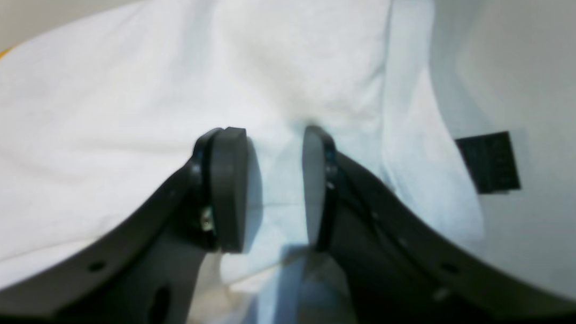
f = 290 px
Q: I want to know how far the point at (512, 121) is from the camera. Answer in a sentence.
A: From the viewpoint of this photo, the point at (512, 121) is 12 centimetres away.
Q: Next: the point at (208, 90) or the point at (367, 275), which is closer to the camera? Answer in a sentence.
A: Comparing the point at (208, 90) and the point at (367, 275), the smaller distance from the camera belongs to the point at (367, 275).
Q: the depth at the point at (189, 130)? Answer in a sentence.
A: The distance from the camera to the point at (189, 130) is 14 centimetres.
